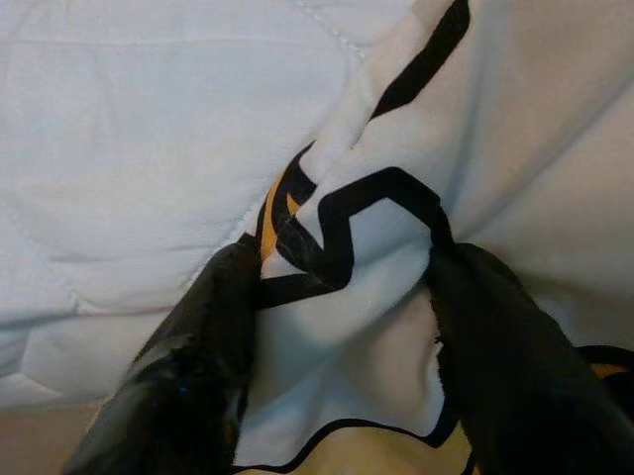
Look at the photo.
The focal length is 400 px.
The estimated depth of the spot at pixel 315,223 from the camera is 7.7 cm.
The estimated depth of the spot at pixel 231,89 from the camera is 9.9 cm.
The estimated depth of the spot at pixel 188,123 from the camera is 9.9 cm.
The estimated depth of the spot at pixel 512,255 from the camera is 9.1 cm.
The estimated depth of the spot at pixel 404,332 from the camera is 9.7 cm.
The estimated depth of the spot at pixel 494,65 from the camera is 8.0 cm.
